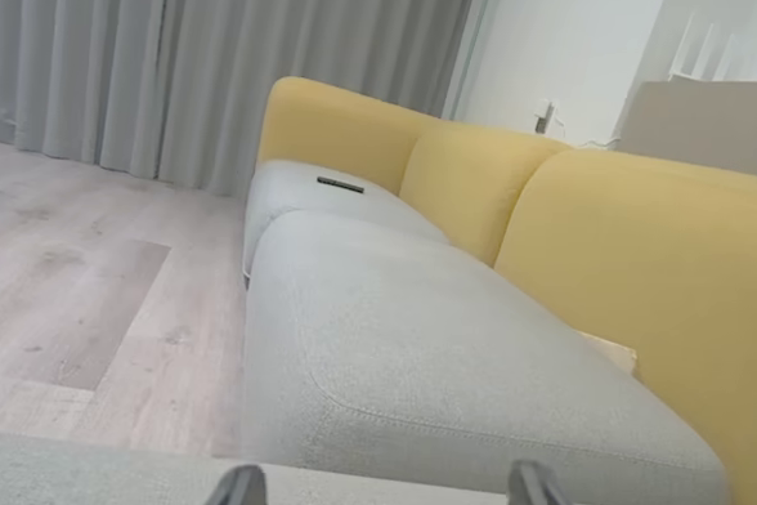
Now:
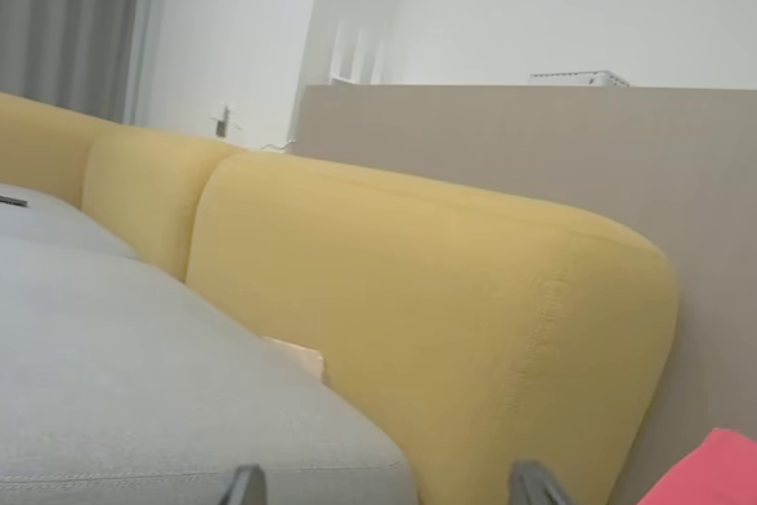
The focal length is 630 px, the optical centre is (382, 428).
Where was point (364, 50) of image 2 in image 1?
[712, 47]
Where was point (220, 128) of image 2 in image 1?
[541, 124]
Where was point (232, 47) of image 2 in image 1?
[565, 44]
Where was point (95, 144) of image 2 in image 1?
[421, 139]
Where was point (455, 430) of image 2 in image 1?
out of view
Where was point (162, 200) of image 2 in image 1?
[483, 192]
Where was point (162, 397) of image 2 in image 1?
[505, 370]
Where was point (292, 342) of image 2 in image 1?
[604, 337]
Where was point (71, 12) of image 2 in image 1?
[412, 15]
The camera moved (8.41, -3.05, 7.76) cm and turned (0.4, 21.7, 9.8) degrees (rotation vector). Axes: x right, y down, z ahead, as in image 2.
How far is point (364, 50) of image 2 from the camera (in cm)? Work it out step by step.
Same point in image 1: (712, 47)
Lens distortion: too large to triangulate
Depth ≈ 182.8 cm
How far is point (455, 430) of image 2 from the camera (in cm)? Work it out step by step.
Same point in image 1: out of view, so can't triangulate
Depth ≈ 80.5 cm
